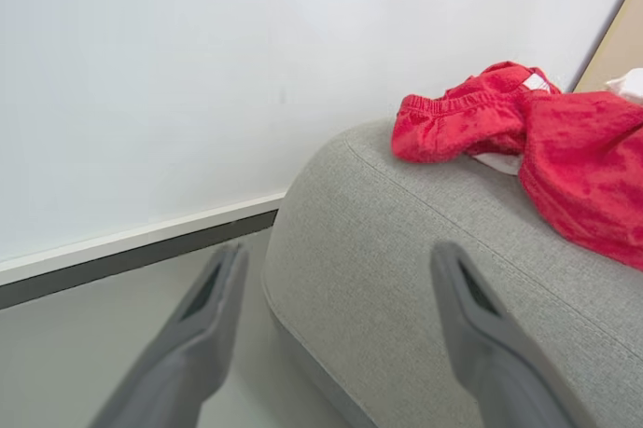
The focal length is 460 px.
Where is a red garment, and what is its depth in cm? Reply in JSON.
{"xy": [632, 197], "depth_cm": 33.9}
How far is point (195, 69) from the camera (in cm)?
55.5
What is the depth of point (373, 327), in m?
0.417
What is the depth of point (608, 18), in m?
1.372
